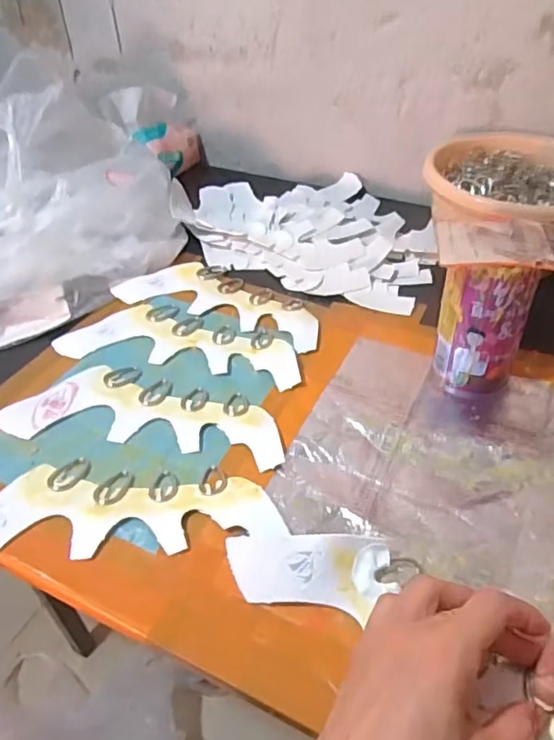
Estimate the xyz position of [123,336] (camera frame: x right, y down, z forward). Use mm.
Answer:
(-142, -31, 545)

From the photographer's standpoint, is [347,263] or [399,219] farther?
[399,219]

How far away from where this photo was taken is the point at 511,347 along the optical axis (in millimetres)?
456

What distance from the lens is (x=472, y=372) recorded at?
0.46 metres

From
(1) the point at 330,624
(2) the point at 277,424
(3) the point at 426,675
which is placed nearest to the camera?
(3) the point at 426,675

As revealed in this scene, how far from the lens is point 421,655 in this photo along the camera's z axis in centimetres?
26.9

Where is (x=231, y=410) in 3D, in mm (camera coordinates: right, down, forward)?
(-36, 32, 470)

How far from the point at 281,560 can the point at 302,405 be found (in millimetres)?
146

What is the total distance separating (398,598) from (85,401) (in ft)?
0.96

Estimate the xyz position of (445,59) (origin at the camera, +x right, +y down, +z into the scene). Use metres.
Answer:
(0.181, -0.332, 0.631)

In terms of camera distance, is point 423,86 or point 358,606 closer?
point 358,606

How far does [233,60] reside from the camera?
2.437ft

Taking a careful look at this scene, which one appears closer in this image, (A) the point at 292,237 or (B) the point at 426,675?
(B) the point at 426,675

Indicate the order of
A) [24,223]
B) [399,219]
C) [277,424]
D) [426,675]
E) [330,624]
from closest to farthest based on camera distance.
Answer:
[426,675]
[330,624]
[277,424]
[24,223]
[399,219]

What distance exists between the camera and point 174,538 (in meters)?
0.38

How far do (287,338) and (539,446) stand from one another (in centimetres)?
22.6

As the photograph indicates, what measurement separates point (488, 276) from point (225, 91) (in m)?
0.52

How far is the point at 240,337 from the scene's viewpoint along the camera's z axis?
53.9cm

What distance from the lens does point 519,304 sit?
16.62 inches

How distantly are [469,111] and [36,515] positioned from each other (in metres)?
0.59

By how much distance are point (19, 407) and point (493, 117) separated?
55.8 centimetres

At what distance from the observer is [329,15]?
660 mm

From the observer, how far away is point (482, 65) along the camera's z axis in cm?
61.3
